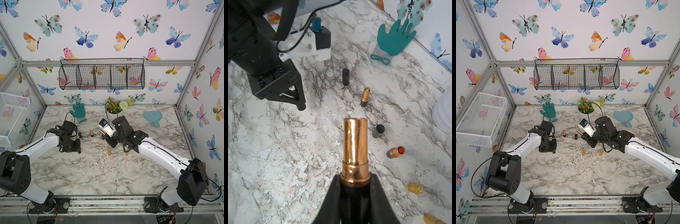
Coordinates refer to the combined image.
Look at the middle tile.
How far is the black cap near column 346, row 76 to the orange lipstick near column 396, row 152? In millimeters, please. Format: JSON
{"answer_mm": 214}

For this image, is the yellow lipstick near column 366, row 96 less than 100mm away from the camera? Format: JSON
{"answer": false}

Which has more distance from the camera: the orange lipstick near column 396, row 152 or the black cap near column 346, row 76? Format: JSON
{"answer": "black cap"}

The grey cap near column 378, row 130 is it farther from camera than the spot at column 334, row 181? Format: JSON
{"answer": true}

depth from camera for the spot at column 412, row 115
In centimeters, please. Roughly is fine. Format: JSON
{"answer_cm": 33}

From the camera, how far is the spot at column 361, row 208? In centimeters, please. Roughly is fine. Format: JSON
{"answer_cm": 8}

